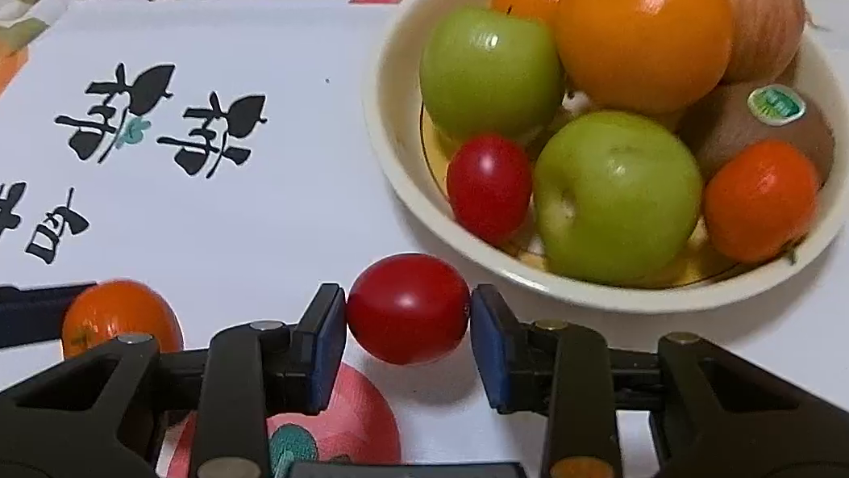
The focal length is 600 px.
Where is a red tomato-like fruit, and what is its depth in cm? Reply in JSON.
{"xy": [405, 309], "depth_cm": 13.2}
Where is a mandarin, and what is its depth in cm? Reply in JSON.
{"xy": [647, 18], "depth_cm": 16.7}
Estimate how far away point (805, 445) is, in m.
0.053
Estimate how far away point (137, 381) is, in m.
0.075
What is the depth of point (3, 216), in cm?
25.4
